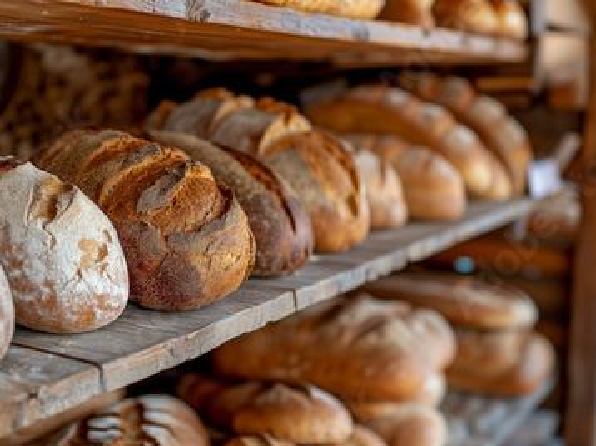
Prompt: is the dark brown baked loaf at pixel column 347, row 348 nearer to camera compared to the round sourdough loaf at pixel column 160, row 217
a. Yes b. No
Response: b.

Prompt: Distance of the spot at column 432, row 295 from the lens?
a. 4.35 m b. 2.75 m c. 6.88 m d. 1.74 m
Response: d.

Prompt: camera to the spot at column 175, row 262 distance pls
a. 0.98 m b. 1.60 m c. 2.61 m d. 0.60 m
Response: a.

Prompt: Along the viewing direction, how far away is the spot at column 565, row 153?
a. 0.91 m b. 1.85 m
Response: b.

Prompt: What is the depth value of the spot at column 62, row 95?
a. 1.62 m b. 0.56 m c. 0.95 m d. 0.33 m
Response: a.

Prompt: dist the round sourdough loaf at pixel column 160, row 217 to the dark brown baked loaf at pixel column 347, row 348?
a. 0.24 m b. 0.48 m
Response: b.

